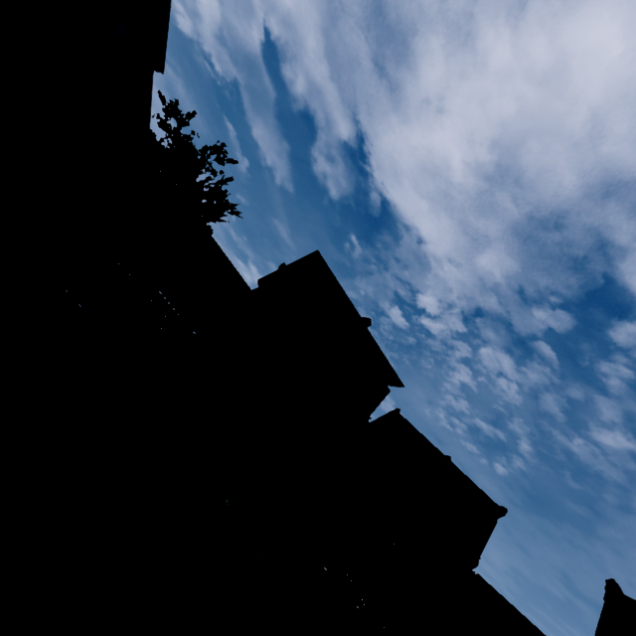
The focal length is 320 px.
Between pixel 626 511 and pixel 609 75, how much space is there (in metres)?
109

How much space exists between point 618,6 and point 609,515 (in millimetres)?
122728

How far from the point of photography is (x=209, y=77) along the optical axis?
256 ft

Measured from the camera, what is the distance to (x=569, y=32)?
257 ft

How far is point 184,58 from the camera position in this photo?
75250 millimetres

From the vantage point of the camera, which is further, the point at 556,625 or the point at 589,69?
the point at 589,69

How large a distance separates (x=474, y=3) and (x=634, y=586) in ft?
475

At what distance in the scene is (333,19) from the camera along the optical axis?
79438 mm

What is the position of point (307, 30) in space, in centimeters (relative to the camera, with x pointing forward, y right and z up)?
(7950, -261, 7192)

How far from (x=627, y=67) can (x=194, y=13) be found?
343 feet

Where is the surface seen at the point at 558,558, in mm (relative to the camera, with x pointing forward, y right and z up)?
(79000, 59867, -59867)

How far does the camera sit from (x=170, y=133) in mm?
10633

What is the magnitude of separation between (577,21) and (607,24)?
658cm

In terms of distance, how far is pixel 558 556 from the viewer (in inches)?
3118

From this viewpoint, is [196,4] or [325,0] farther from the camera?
[325,0]

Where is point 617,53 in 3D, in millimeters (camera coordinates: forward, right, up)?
(77562, 73078, 64595)

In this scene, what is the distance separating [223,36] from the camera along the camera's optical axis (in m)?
76.2

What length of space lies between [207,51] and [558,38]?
86744mm

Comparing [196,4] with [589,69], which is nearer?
[196,4]

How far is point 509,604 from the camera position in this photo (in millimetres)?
20281

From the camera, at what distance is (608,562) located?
252 ft
